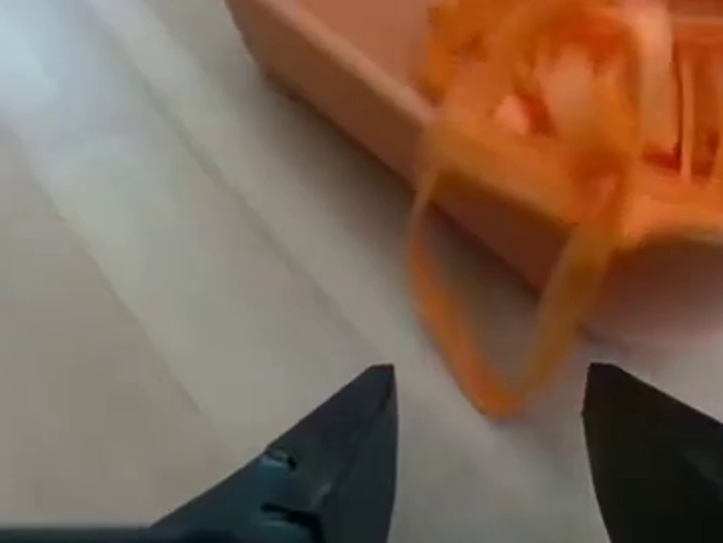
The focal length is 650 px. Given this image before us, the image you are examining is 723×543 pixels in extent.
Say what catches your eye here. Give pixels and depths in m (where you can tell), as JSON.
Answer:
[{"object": "orange basket", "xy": [385, 83]}, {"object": "counter", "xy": [29, 277], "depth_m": 0.148}]

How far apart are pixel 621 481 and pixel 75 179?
0.446ft

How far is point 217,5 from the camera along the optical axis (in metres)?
0.186

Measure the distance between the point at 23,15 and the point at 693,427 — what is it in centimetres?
19.3

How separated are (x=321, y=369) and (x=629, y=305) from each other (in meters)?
0.063

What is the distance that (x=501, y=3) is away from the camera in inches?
5.40

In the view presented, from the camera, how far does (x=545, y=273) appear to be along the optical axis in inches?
4.44

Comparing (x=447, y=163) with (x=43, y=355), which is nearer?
(x=447, y=163)

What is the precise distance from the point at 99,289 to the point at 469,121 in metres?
0.088

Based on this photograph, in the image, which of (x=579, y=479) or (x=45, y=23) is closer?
(x=579, y=479)

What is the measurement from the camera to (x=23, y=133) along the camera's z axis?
167mm

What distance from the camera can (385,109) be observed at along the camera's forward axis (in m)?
0.116

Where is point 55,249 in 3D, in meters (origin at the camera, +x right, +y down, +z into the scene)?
(-0.067, -0.005, 0.151)

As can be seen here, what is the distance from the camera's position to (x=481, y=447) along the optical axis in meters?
0.124

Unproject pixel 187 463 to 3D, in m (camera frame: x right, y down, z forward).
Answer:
(-0.033, 0.037, 0.127)

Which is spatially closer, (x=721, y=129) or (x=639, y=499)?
(x=639, y=499)

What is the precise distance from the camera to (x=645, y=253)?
3.24 inches

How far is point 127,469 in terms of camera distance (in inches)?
5.00
